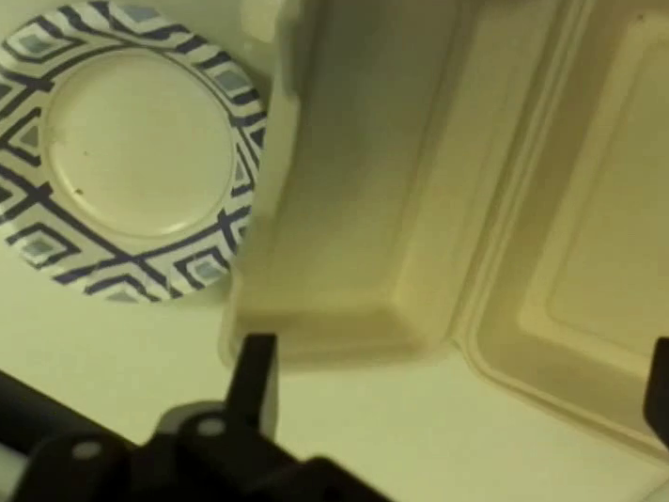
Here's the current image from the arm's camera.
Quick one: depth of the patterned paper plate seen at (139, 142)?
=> From the viewpoint of this photo, the patterned paper plate seen at (139, 142) is 36.8 cm away.
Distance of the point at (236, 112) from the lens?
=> By my estimate, the point at (236, 112) is 35.2 cm from the camera.
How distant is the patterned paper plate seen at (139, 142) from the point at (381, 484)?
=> The direct distance between the point at (381, 484) and the patterned paper plate seen at (139, 142) works out to 26.9 cm.
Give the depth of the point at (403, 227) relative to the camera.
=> The point at (403, 227) appears at a camera distance of 36.9 cm.
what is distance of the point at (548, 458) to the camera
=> The camera sees the point at (548, 458) at a depth of 46.2 cm.
